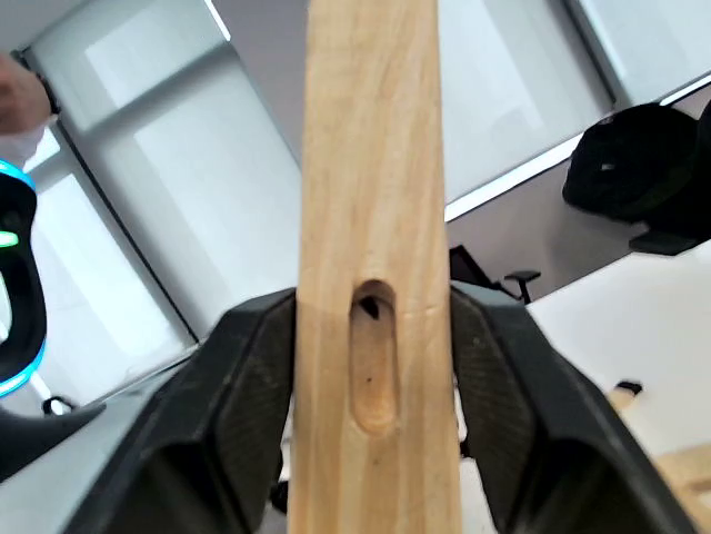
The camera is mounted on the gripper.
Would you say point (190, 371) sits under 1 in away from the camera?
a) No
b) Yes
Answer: a)
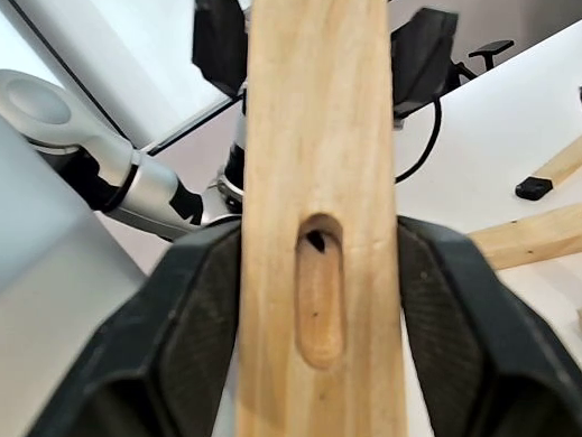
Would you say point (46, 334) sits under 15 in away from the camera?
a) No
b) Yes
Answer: b)
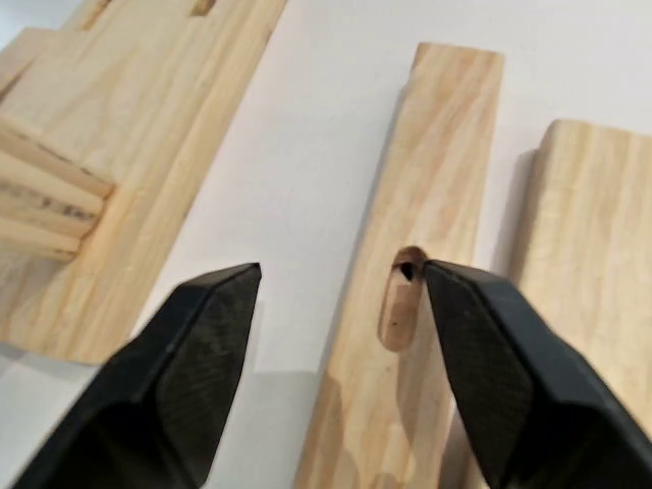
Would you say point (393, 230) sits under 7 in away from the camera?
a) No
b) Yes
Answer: b)
